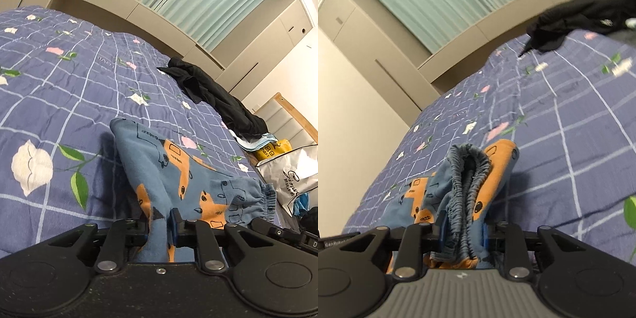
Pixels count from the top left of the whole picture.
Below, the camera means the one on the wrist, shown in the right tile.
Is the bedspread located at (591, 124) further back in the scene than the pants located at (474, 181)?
yes
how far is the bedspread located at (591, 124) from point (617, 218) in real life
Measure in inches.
Looks like 4.7 inches.
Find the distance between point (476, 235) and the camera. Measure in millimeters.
It's about 116 millimeters away.
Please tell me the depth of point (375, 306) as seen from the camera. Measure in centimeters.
Maybe 3.6 centimeters.
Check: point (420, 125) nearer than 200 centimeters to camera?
yes
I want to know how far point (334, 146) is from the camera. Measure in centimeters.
127.8 centimeters or so.
